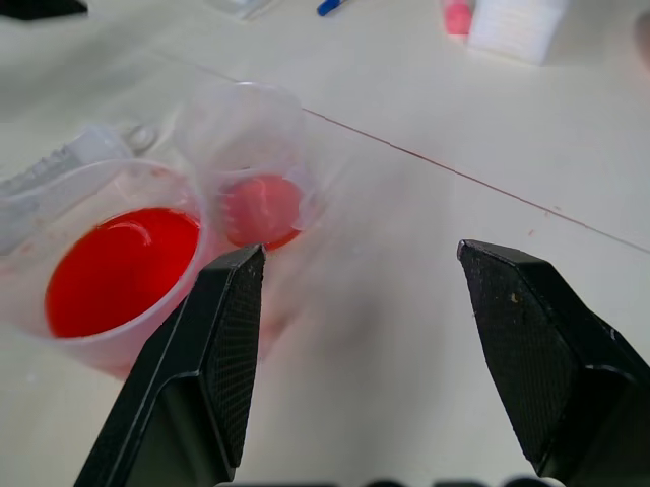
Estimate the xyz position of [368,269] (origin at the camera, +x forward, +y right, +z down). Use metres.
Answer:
(0.279, 0.033, 0.019)

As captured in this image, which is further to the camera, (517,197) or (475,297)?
(517,197)

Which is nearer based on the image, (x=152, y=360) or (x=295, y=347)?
(x=152, y=360)

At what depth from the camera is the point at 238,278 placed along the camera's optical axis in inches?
2.94

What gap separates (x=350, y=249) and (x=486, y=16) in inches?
11.12

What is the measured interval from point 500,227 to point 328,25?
324 mm

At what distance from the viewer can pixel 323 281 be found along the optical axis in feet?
0.904

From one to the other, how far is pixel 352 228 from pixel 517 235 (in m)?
0.119

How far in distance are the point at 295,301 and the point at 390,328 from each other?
2.54 inches

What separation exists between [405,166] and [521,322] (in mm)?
275

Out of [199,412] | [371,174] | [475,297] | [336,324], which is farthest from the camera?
[371,174]

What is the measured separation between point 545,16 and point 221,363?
436mm

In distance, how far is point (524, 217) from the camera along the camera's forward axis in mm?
299

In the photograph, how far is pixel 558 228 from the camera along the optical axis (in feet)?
0.961

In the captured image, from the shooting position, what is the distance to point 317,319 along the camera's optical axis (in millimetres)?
259

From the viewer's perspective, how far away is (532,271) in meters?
0.074

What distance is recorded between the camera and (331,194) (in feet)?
1.049

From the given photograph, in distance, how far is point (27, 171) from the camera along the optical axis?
1.050 feet

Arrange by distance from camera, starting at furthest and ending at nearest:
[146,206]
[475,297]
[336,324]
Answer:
[336,324]
[146,206]
[475,297]

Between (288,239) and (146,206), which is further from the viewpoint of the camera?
(288,239)

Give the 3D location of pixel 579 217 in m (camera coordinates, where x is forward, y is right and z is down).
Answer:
(0.298, 0.193, -0.018)

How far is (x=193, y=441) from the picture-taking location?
62 millimetres

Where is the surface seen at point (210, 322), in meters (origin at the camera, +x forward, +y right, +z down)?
(0.065, -0.018, 0.013)
